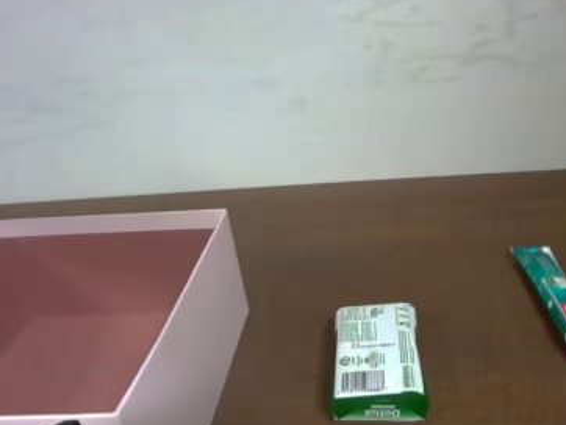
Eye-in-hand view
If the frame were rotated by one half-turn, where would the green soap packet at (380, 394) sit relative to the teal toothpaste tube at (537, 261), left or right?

right

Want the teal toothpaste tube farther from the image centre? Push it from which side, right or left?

left

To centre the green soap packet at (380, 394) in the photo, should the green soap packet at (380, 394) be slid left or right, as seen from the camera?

left

